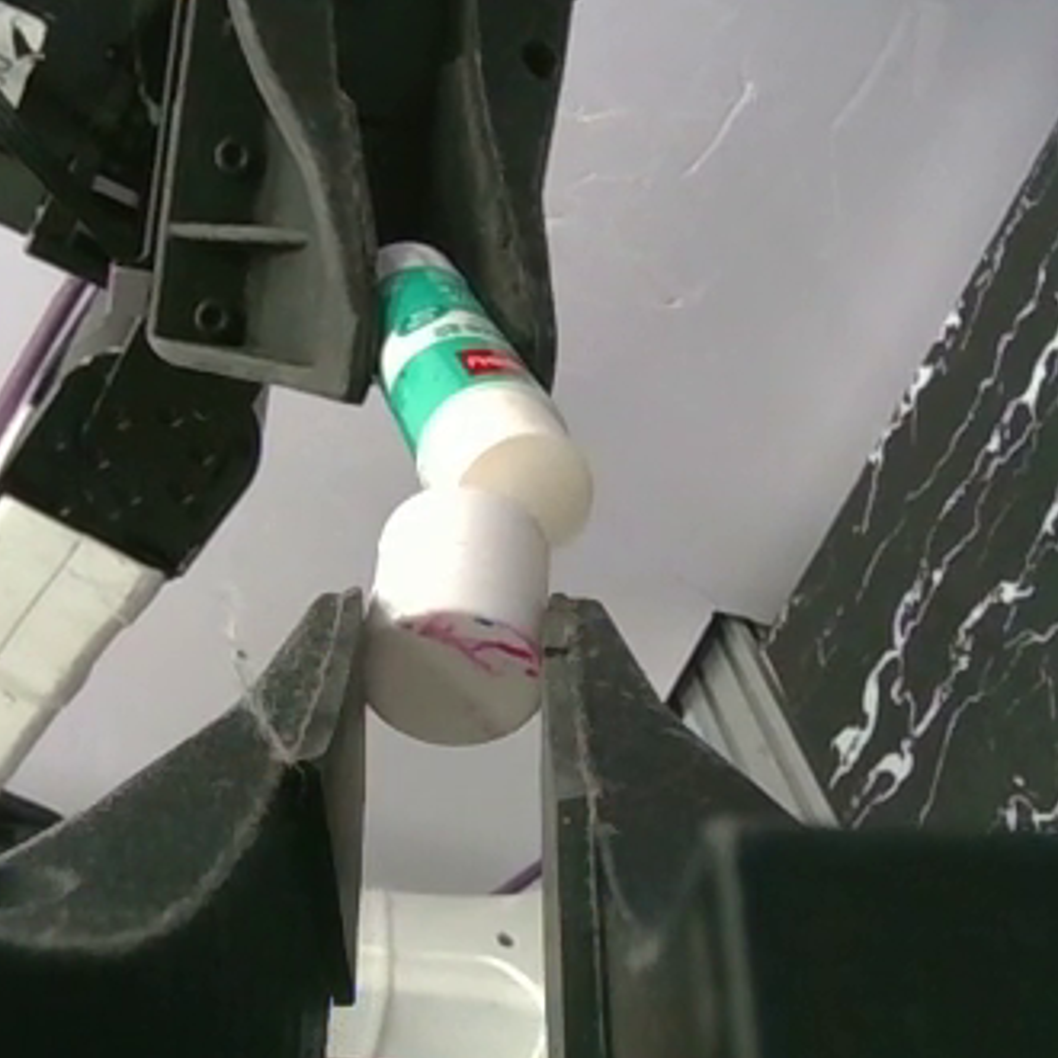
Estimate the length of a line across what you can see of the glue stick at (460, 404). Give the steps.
True span ≈ 1.7 cm
Opposite edges: (408, 440), (520, 365)
Apparent span = √((520 - 408)² + (440 - 365)²) = 135 px
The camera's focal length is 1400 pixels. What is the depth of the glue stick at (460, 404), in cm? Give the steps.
Distance = focal length · true span / apparent span = 1400 · 1.7 / 135 = 17.6 cm
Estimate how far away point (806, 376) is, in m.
0.793
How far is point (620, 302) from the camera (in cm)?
75.9
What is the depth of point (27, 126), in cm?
32.0
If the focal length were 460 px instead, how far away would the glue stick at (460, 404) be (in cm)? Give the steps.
Distance = focal length · true span / apparent span = 460 · 1.7 / 135 = 5.8 cm
